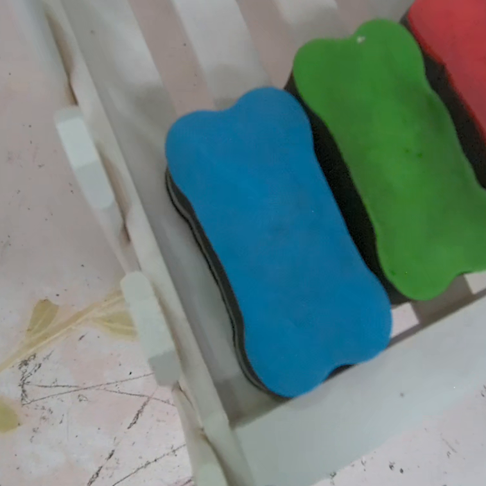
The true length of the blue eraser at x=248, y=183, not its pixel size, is sixty-three millimetres.
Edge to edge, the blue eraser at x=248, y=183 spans thirty-three millimetres.
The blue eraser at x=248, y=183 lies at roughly one hundred three millimetres from the camera.
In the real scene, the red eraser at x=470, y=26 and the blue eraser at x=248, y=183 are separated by seventy-five millimetres, point to point.
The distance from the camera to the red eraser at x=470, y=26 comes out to one hundred seventeen millimetres.
